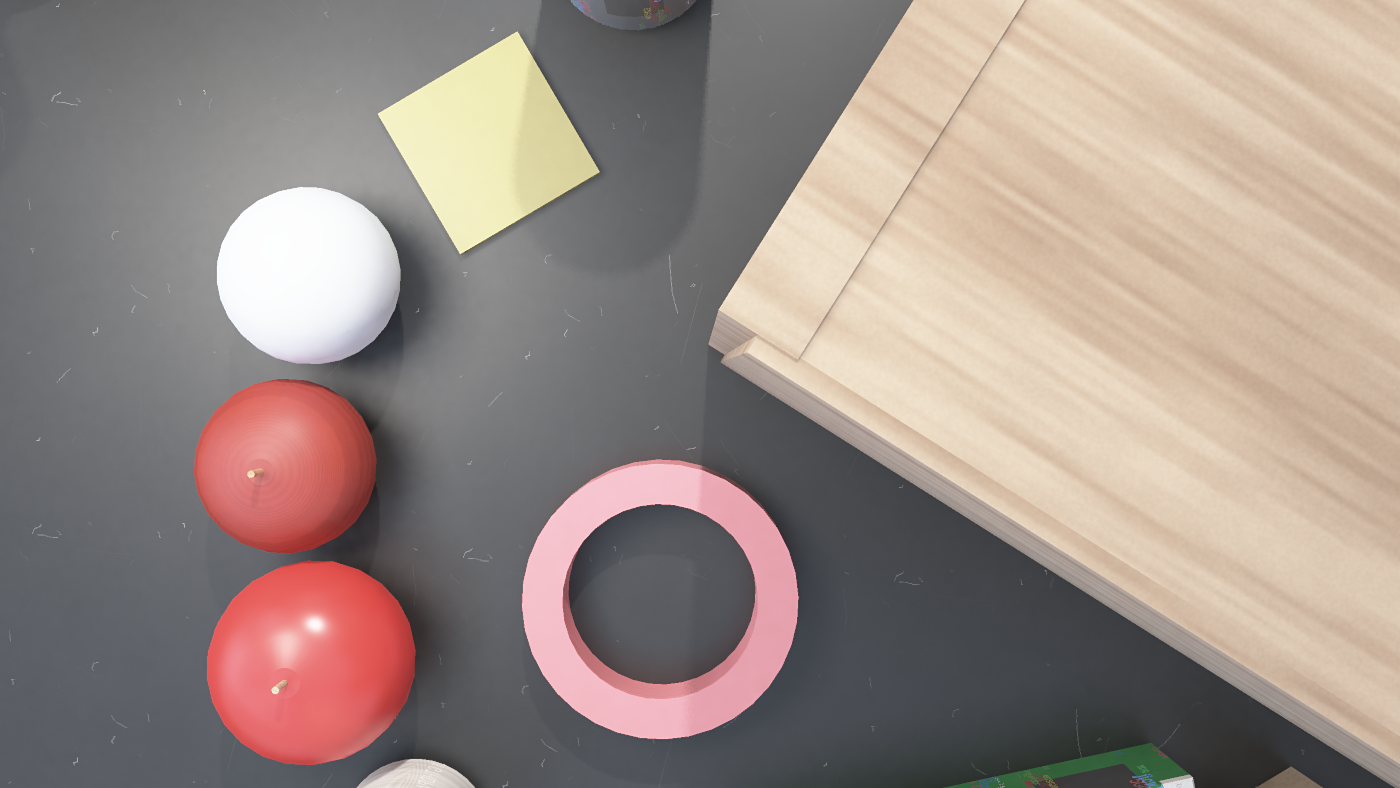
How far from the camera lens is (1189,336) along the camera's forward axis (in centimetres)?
22.3

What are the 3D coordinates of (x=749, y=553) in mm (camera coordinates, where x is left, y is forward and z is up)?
(-19, 510, -62)

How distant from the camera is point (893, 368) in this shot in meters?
0.223

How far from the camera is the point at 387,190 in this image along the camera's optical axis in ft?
1.744

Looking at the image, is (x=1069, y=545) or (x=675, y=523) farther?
(x=675, y=523)

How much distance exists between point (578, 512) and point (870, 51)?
0.716 feet

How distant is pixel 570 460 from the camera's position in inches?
21.01

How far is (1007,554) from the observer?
1.753 feet

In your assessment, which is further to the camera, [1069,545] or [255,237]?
[255,237]

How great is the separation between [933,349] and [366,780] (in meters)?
0.378

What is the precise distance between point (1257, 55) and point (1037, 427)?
73 millimetres

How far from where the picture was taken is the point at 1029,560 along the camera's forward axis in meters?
0.534

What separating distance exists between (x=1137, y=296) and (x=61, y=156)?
46.0 centimetres

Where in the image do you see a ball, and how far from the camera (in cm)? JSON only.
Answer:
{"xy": [308, 275], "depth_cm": 46.7}

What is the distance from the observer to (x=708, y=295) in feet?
1.747

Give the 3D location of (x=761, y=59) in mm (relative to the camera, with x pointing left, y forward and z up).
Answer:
(-25, 531, 135)

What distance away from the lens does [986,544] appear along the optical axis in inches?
21.03

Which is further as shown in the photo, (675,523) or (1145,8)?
(675,523)
